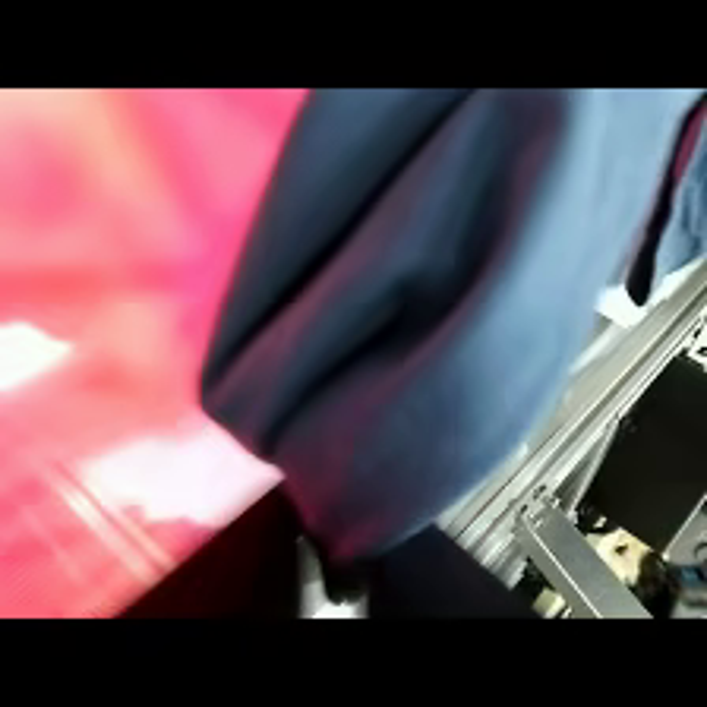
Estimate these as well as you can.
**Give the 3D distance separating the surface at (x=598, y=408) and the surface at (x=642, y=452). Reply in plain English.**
About 6.9 cm, straight-line.

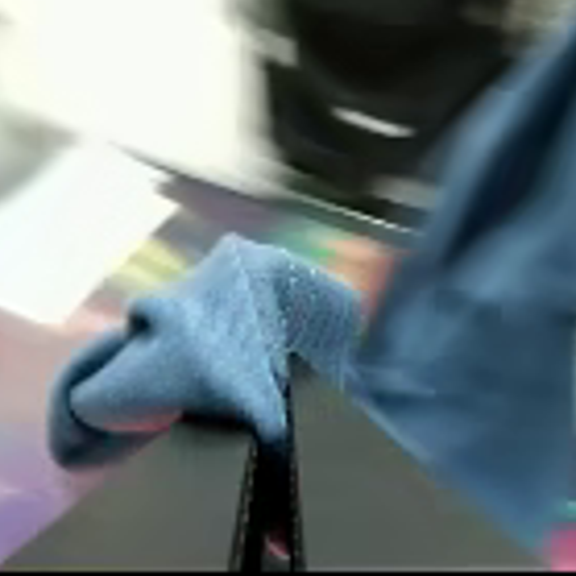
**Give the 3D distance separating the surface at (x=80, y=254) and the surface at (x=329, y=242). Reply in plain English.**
About 30.8 cm, straight-line.

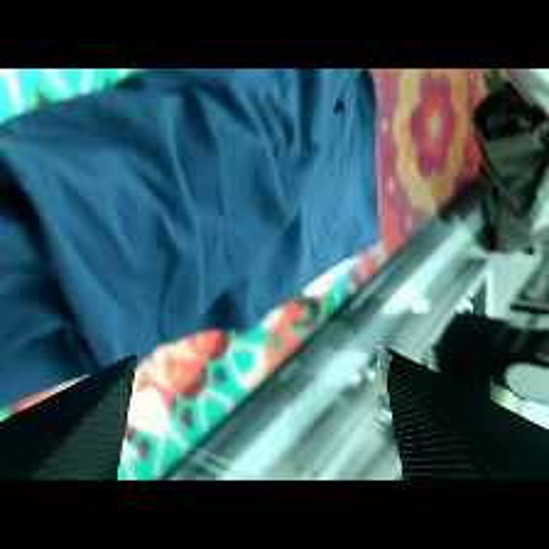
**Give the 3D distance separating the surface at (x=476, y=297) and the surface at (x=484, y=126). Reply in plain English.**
About 25.4 cm, straight-line.

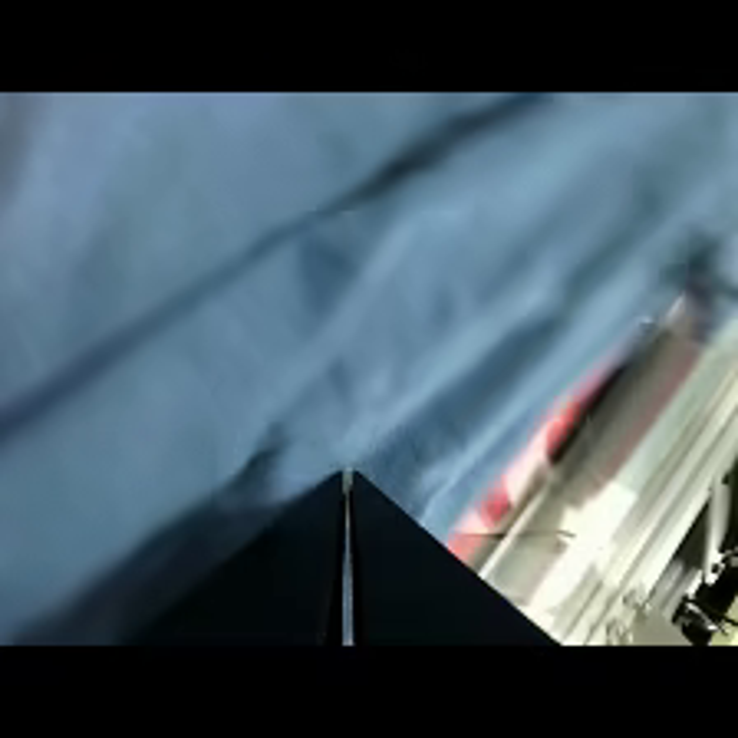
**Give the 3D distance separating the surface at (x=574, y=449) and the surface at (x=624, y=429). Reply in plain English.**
About 3.4 cm, straight-line.

